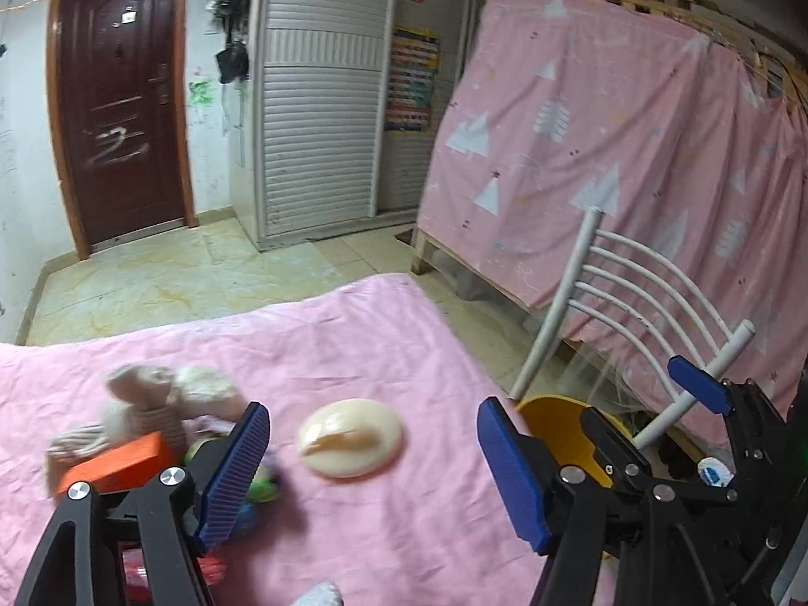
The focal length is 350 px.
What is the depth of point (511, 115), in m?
1.13
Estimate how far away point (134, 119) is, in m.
1.48
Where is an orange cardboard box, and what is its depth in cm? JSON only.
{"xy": [114, 462], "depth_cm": 15.1}
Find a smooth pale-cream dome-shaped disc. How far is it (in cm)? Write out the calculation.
Position in the image: (352, 438)
Endpoints: (298, 444), (405, 432)
Apparent size = sqrt((405 - 298)^2 + (444 - 432)^2) = 108 px
True size ≈ 7.5 cm
Distance from the camera = focal length * true size / apparent size = 350 * 7.5 / 108 = 24.3 cm
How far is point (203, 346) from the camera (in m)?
0.29
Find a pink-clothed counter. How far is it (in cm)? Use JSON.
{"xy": [380, 329], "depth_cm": 32.0}
